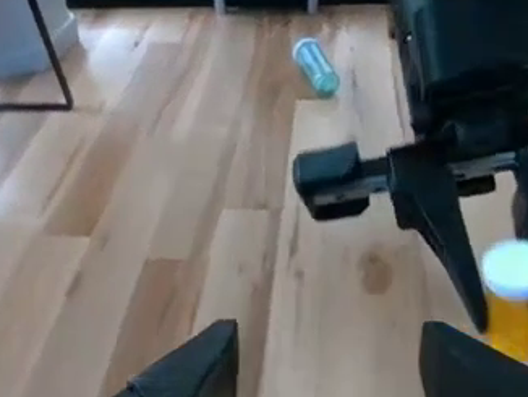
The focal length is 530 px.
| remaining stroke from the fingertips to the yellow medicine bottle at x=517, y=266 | 115 mm |
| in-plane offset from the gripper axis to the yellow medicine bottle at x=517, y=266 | 87 mm to the right and 27 mm down |
